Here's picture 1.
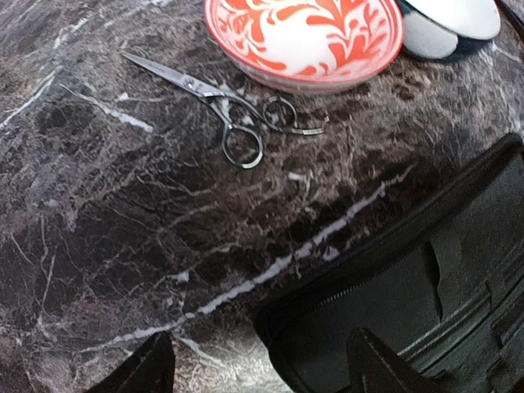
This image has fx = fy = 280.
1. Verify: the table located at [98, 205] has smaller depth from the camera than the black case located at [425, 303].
no
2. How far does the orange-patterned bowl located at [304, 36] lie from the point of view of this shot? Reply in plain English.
0.175 meters.
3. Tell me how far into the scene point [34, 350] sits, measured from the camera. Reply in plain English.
About 0.162 meters.
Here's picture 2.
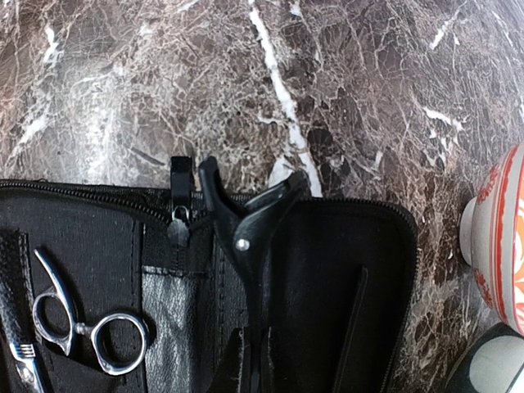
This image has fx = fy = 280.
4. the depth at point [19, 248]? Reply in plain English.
The depth is 0.094 meters.
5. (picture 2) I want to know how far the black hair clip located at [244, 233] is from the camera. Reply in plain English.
The camera is 0.077 meters from the black hair clip located at [244, 233].
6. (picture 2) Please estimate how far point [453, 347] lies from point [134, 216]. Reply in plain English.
I get 0.217 meters.
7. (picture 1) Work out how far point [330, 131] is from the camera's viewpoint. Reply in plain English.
About 0.178 meters from the camera.
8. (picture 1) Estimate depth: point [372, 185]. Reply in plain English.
The camera is 0.172 meters from point [372, 185].
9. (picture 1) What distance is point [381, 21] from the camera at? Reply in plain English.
Looks like 0.140 meters.
